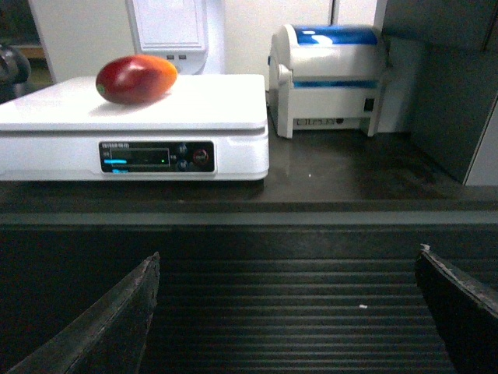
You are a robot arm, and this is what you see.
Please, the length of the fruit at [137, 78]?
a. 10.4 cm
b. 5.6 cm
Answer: a
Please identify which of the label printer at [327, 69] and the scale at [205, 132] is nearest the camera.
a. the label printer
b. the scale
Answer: b
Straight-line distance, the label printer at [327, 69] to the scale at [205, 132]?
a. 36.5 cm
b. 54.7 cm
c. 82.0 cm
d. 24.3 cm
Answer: d
